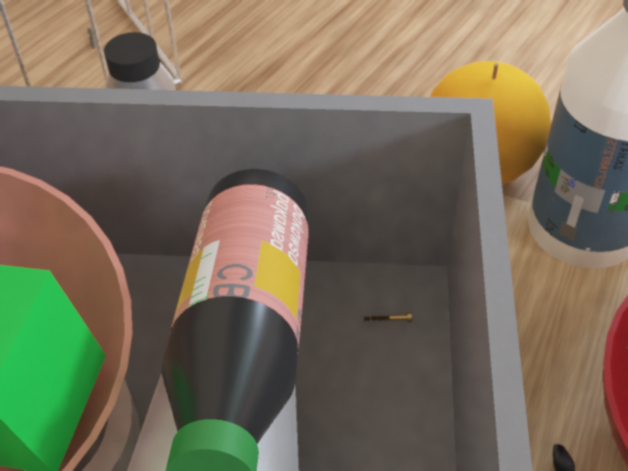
> Which lies at the greater depth: the bolt near (390, 317) or the bottle near (236, 322)?
the bolt
> How far do you reckon point (502, 411) is from the bottle near (236, 322) in centimetres?
10.1cm
> I need to know which is nearer the camera, point (450, 421) or point (18, 338).
point (18, 338)
> Between point (18, 338) and the bolt near (390, 317), what's the distance in centimetres?
22.9cm
> How far does the camera sit from point (88, 158) in centimetres?
45.1cm
> How much further away from here is point (106, 33) than point (63, 348) in centimetres?
33.9cm
> Checking: how far is point (450, 421) from point (88, 158) in centimetres?
23.1cm
> distance camera point (502, 411)
Answer in centimetres.
30.7cm
